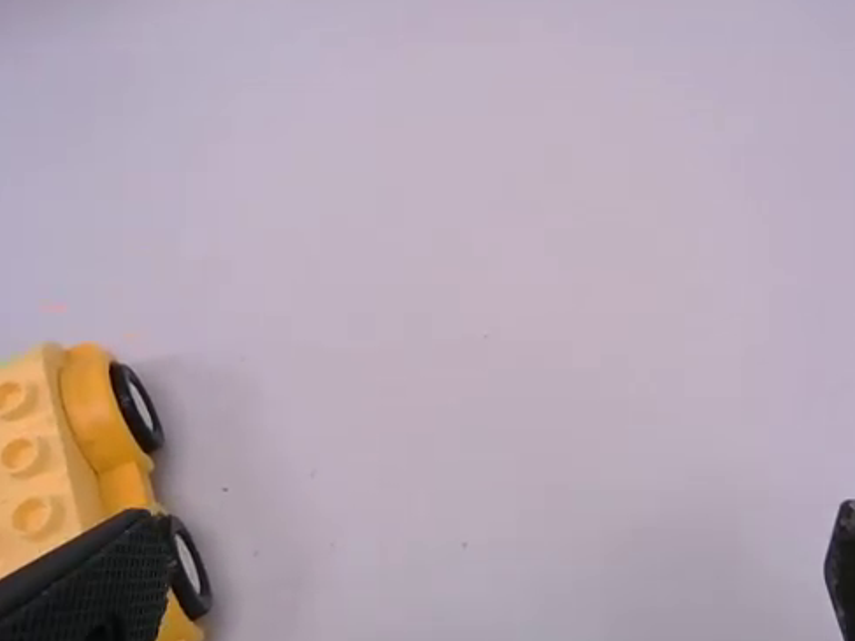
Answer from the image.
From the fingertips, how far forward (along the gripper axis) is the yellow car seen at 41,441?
Around 5.5 cm forward.

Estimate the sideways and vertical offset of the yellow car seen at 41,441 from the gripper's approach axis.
The gripper should go 10.4 cm to the left and 2.6 cm down.

